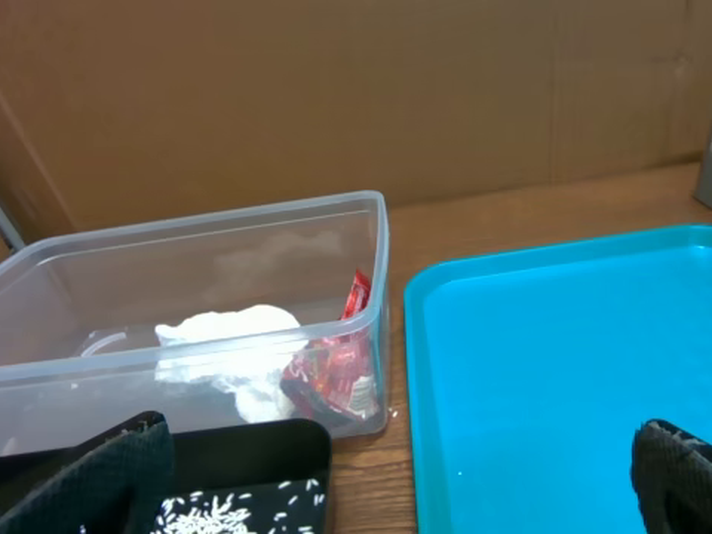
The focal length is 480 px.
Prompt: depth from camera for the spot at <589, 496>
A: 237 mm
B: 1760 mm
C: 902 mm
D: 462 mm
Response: A

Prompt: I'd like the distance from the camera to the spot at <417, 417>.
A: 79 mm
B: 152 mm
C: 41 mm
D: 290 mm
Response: D

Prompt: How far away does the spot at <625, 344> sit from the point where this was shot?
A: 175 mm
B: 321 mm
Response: B

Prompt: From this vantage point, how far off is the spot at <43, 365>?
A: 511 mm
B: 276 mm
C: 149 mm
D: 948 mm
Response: B

